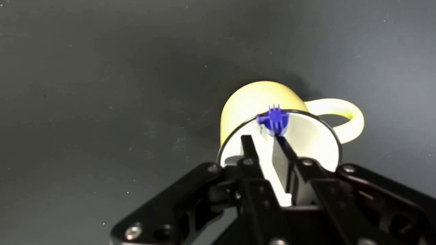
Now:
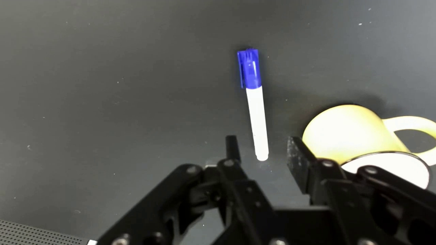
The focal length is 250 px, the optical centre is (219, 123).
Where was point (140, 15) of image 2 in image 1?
out of view
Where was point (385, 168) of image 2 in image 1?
[292, 134]
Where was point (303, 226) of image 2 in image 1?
on the gripper
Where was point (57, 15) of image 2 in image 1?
out of view
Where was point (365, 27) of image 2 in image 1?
out of view
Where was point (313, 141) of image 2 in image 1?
[229, 113]
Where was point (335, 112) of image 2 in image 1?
[255, 85]
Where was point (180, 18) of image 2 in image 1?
out of view
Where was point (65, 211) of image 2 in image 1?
out of view
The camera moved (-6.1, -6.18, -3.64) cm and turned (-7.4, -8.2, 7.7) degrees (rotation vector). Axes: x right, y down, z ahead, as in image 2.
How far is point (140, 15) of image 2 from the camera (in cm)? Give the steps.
Same point in image 1: out of view, so can't triangulate
Estimated depth ~ 22.8 cm
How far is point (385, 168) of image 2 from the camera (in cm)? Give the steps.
Same point in image 1: (292, 134)
Lens distortion: small
With the camera's turn undone = (292, 134) rotated by (7.4, 8.2, -7.7) degrees = (332, 88)
Disparity in y = 88 - 168 = -80 px
Pixels from centre = 88 - 123 = -35 px
Depth = (focal length * move down - pixels from centre * move ahead) / disparity = (250 * (-6.18) - (-35) * (-3.64)) / (-80) = (-1545 - 127.4) / (-80) = -1672.4 / (-80) = 20.9 cm
